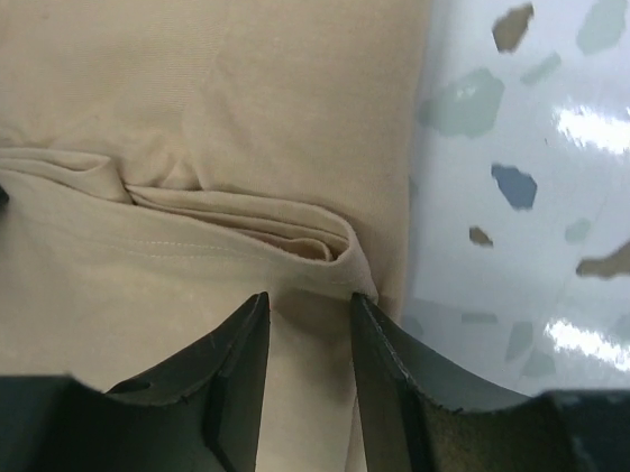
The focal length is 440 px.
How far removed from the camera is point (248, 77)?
145 millimetres

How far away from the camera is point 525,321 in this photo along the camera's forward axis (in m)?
0.135

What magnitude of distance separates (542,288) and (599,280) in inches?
0.58

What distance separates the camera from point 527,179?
0.416ft

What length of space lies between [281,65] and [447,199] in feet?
0.219

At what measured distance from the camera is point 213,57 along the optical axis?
0.149 meters

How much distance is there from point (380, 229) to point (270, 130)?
4.8 cm

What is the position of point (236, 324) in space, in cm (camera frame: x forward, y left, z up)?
(11.1, 2.0, -2.3)

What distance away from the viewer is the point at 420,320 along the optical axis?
14.6cm

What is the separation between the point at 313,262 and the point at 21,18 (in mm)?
151

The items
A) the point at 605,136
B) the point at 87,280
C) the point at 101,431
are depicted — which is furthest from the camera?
the point at 87,280

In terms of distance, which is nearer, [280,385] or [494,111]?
[494,111]

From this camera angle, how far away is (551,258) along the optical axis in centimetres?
12.9

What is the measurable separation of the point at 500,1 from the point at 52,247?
0.617 feet

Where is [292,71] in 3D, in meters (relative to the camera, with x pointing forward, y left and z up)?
(0.140, 0.007, 0.052)

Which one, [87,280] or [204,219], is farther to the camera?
[87,280]

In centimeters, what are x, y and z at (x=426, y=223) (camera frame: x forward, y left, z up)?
(13.9, -3.5, 0.4)

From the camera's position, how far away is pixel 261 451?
0.170 m

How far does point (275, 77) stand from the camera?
0.467ft

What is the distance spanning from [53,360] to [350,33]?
192mm

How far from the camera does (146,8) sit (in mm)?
154

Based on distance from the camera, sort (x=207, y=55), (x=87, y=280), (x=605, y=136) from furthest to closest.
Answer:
1. (x=87, y=280)
2. (x=207, y=55)
3. (x=605, y=136)
